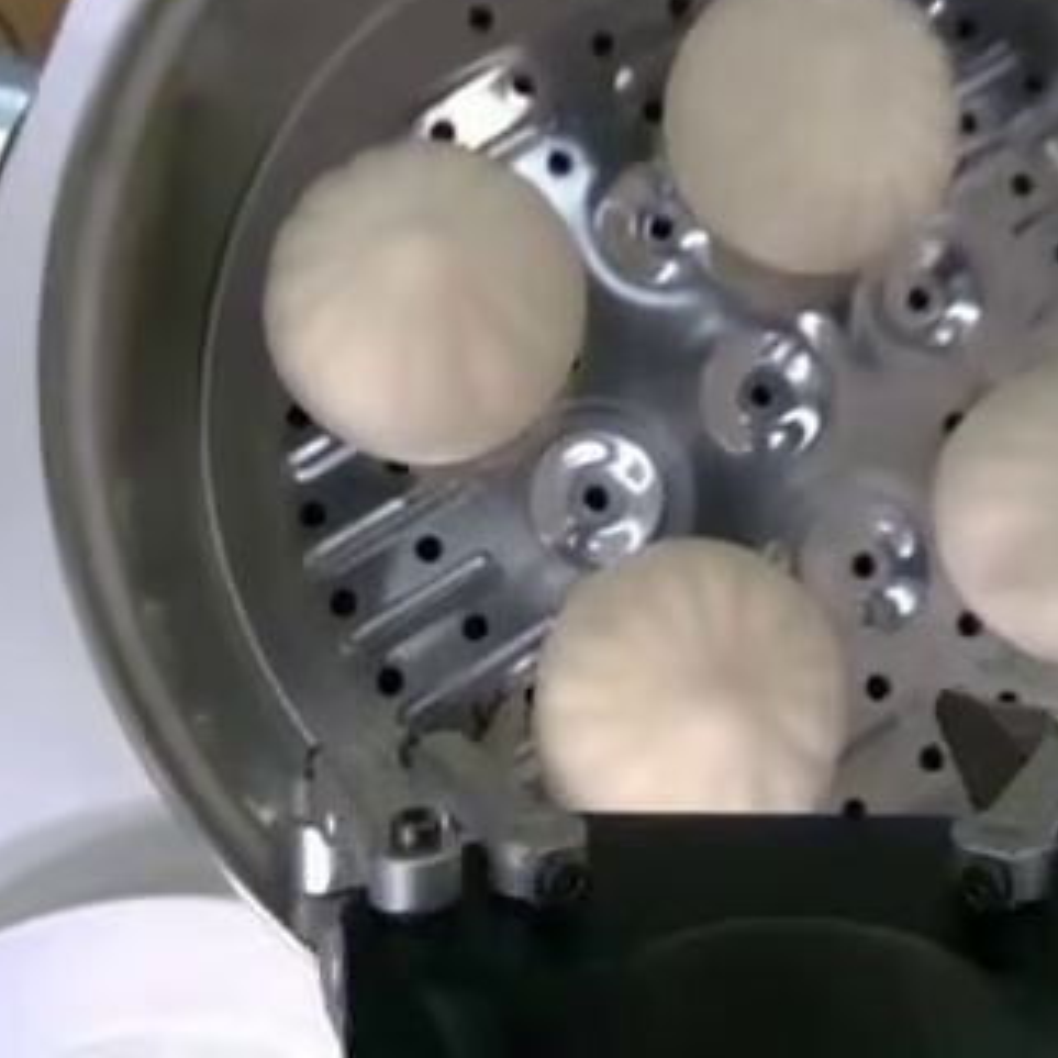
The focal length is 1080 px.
gripper aperture needed for the steamed bun at x=426, y=271 in centimeters? Round it. Tell me briefly. -> Side to side, the width of the steamed bun at x=426, y=271 is about 7 cm.
